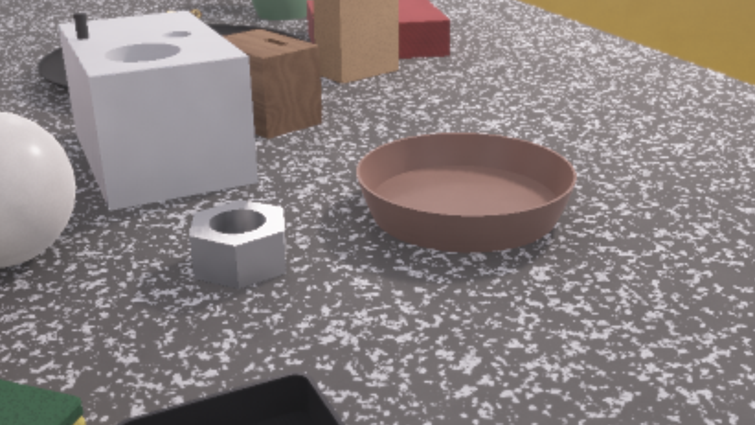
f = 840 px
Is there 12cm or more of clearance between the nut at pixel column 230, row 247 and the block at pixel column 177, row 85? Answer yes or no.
No.
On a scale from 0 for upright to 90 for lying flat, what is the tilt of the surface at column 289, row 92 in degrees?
0°.
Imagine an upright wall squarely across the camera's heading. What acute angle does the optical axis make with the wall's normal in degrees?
25°.
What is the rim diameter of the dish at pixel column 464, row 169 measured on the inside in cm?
10cm.
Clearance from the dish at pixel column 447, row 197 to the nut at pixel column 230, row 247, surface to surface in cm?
4cm.
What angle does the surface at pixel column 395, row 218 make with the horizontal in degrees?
72°.
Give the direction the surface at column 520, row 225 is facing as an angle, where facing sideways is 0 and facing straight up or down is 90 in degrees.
18°.
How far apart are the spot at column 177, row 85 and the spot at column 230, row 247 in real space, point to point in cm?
11cm.
